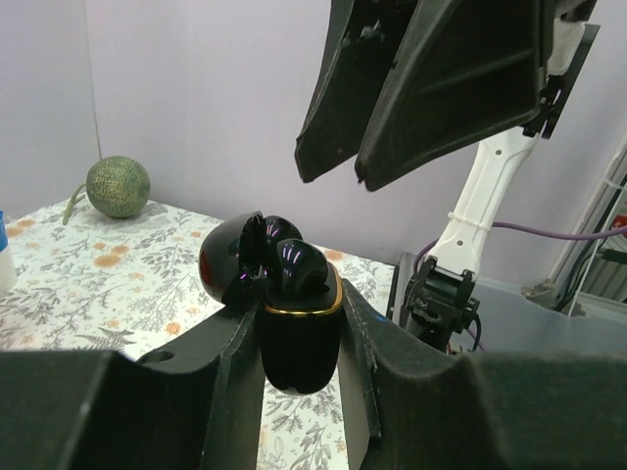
Not the pixel distance, the real one: how far is pixel <396, 310> from pixel <120, 43>?
Best guess: 0.765 metres.
Not the pixel distance, the real one: how far is pixel <325, 320> from pixel <313, 280>?
Best guess: 0.012 metres.
Not the pixel distance, the real one: how far is pixel <224, 446> from pixel <358, 437>?
Best guess: 0.026 metres.
Is pixel <358, 437> less than 0.043 metres out from the lens? Answer yes or no.
no
